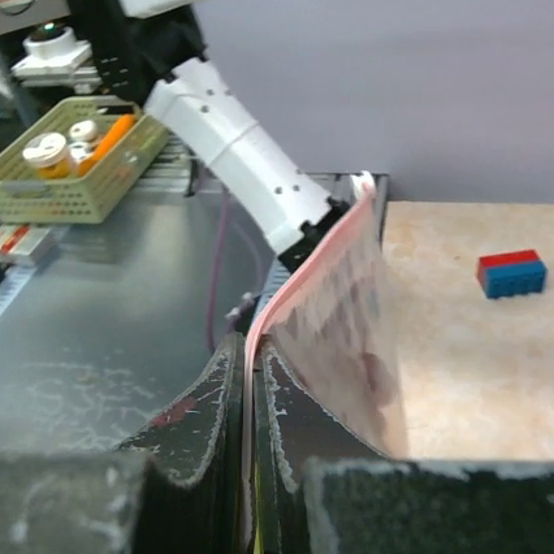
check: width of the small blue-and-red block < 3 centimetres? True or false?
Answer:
false
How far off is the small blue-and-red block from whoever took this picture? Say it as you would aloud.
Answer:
sixty-two centimetres
